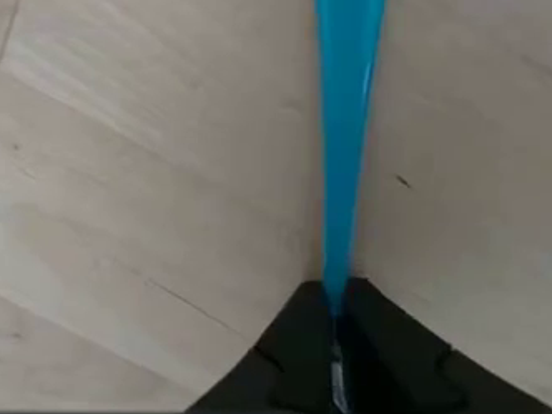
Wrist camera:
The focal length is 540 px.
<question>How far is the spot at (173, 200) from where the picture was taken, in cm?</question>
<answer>8.8 centimeters</answer>
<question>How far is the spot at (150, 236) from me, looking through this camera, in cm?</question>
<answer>9.1 centimeters</answer>
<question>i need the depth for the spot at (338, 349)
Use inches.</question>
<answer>3.5 inches</answer>
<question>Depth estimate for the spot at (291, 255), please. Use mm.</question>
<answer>92 millimeters</answer>
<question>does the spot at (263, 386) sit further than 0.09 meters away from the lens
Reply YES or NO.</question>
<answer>NO</answer>
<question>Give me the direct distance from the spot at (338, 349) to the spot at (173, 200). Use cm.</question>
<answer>3.7 centimeters</answer>
